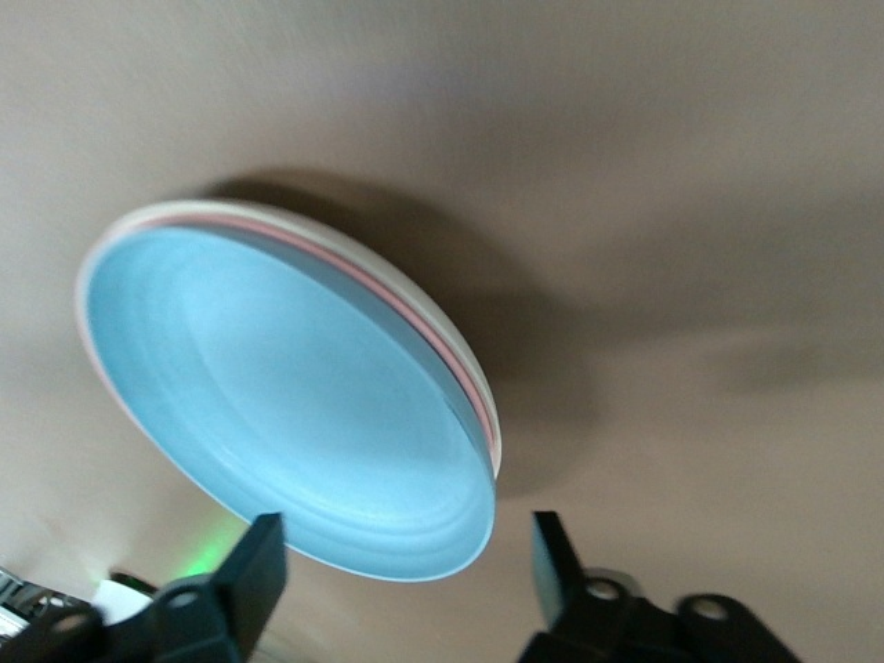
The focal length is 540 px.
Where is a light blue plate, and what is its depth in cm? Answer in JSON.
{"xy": [293, 394], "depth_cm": 25.2}
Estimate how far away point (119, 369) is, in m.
0.24
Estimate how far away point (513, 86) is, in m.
0.15
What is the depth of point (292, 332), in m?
0.22
